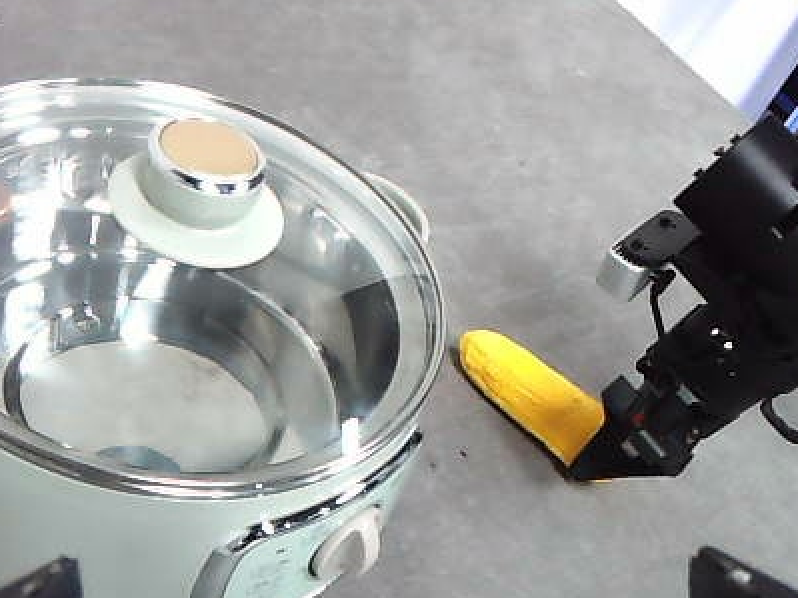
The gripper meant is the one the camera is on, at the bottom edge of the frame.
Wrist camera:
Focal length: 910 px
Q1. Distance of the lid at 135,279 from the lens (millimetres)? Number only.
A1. 473

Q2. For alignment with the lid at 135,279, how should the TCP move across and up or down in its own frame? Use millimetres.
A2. left 131 / down 35

